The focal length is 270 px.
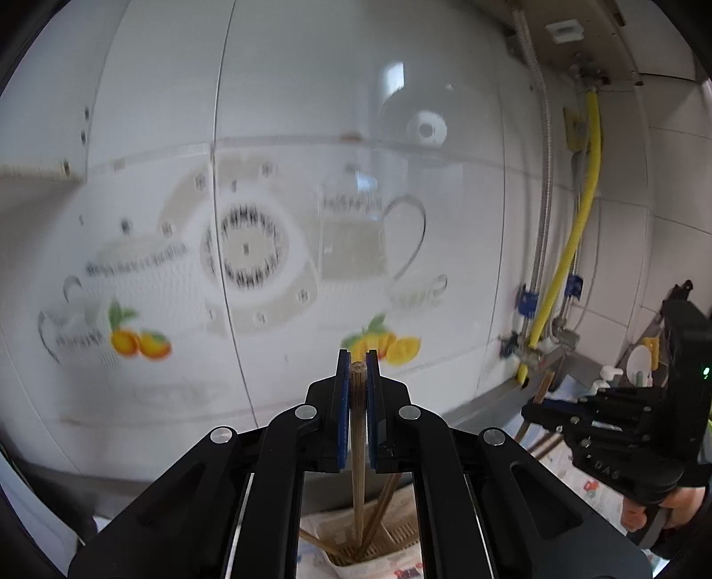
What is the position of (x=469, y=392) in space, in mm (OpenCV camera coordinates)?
(178, 168, 394)

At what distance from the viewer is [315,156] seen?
20.7 cm

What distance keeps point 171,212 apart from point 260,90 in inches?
4.78

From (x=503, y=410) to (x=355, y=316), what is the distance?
1.212 feet

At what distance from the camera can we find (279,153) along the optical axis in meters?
0.20

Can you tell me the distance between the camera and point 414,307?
29.3 centimetres

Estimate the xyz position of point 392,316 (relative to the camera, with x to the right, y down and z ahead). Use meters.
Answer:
(0.035, 0.029, 0.284)

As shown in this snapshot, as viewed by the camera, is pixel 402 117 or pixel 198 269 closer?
pixel 198 269

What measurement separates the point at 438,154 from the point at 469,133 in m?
0.06

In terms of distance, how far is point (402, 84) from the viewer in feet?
0.71

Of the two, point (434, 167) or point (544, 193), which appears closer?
point (434, 167)

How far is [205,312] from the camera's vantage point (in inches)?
8.07

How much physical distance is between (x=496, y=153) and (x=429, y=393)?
1.085 feet

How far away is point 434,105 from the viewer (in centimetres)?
23.5

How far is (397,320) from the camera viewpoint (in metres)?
0.29

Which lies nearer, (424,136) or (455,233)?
(424,136)

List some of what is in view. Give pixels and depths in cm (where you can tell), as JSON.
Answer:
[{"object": "wooden chopstick", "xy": [357, 446], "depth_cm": 10.6}, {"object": "beige utensil holder", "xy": [401, 541]}]

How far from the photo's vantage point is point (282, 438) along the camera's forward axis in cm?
6.7
